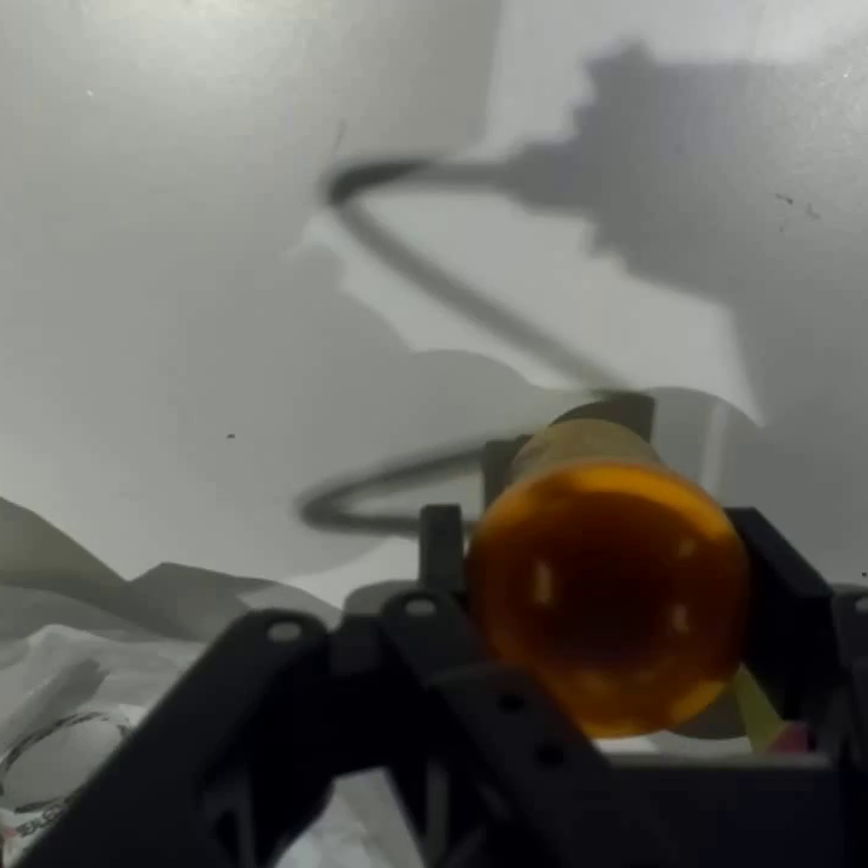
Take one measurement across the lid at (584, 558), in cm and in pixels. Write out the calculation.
Actual span: about 4.9 cm
Endpoints: (506, 490), (725, 683)
Apparent span = sqrt((725 - 506)^2 + (683 - 490)^2) = 292 px
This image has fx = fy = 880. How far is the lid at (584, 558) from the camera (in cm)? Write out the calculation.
Distance = focal length * actual span / apparent span = 880 * 4.9 / 292 = 14.8 cm
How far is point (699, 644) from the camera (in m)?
0.15
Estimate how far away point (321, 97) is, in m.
0.20
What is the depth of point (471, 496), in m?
0.23
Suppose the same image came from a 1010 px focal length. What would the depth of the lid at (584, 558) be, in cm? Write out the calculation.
Distance = focal length * actual span / apparent span = 1010 * 4.9 / 292 = 16.9 cm
